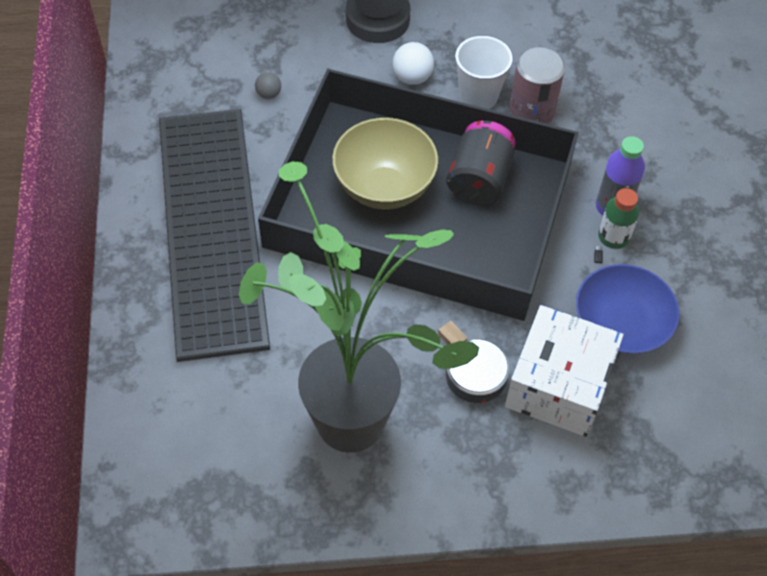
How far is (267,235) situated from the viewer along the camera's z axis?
1.632 meters

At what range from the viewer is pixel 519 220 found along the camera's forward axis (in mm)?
1696

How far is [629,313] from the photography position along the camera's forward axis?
161.2cm

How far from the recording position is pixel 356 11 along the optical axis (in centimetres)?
187.5

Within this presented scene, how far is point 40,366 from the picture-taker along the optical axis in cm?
151.0

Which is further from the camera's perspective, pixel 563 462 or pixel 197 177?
pixel 197 177

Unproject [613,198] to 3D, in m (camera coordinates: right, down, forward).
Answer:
(0.333, -0.130, 1.634)

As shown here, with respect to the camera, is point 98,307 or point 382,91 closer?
point 98,307

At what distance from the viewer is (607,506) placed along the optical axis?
146.3 cm

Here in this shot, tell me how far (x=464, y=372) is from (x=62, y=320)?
0.599m

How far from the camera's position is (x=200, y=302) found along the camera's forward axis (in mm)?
1594

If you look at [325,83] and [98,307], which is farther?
[325,83]

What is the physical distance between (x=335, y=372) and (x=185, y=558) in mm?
299

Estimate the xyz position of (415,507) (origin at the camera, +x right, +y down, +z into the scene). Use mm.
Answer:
(41, 283, 1458)

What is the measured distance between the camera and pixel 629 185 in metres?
1.630

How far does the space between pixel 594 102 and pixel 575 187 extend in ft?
0.585

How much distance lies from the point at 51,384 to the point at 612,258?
0.823 m
